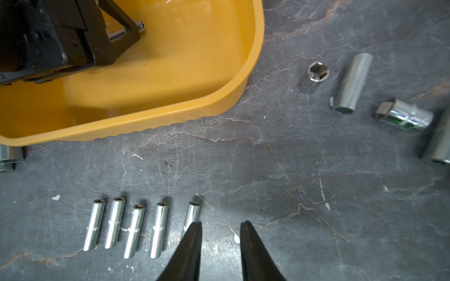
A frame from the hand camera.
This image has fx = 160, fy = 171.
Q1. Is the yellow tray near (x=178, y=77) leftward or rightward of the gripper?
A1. Left, judging by the image.

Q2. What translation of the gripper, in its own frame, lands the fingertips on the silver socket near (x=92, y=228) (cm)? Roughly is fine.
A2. You'd move 14 cm to the left, 7 cm down and 5 cm forward.

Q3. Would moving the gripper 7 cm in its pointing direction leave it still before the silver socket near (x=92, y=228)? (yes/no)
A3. No

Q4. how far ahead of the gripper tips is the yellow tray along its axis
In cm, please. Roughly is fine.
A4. About 12 cm, forward only.

